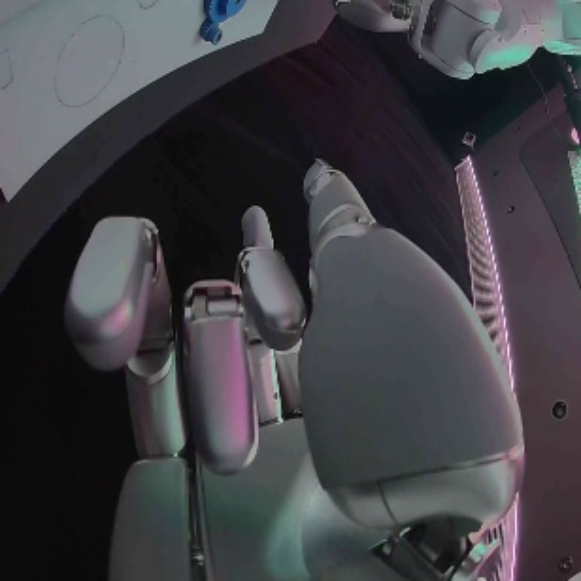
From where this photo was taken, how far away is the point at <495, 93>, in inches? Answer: 68.1
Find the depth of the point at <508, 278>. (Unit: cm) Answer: 127.0
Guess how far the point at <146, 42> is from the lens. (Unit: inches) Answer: 6.5
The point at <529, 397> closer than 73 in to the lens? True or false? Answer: true
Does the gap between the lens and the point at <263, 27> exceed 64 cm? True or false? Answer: false
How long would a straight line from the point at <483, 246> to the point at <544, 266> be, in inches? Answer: 20.8
